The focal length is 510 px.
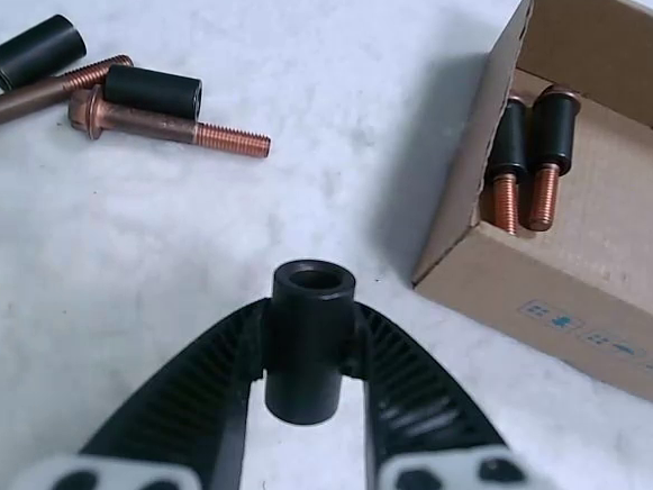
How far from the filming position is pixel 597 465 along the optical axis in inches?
6.69

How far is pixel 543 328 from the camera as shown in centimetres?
17.0

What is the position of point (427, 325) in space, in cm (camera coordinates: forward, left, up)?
(18.6, -3.7, -3.0)

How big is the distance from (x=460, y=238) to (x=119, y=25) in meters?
0.18

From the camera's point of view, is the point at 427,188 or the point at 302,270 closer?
the point at 302,270

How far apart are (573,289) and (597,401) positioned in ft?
0.20

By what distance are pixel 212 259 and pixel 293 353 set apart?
0.247 feet

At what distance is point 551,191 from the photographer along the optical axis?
0.20 metres

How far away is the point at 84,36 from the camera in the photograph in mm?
226

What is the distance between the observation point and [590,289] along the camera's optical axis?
145mm

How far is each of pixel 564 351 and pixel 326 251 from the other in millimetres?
92

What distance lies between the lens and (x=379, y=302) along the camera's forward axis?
18.6 centimetres

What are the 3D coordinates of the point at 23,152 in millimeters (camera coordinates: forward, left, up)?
(192, 113, 34)

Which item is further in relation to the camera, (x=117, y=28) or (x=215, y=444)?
(x=117, y=28)

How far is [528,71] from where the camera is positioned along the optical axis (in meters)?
0.25

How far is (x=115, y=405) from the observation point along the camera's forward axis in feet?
0.51

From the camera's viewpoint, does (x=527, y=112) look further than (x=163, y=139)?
Yes

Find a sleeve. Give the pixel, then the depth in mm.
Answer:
(310, 350), 119 mm
